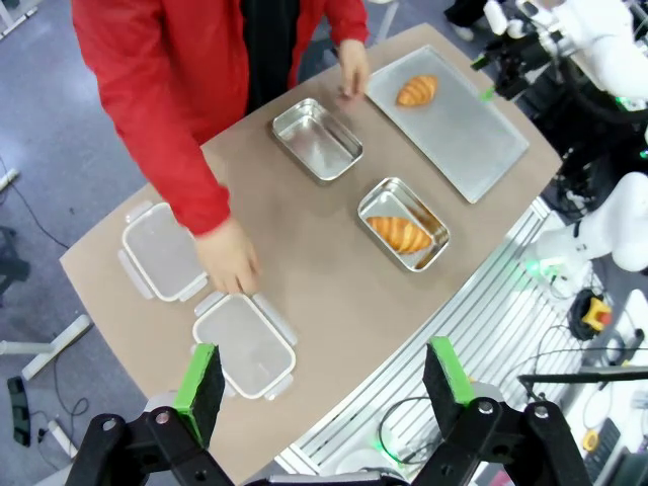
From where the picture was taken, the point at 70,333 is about 1354 mm away.
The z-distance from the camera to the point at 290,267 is 717 mm.
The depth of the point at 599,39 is 403 mm.
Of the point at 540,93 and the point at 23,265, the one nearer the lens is the point at 23,265.
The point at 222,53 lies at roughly 583 mm from the camera.
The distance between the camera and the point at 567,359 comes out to 911 mm.
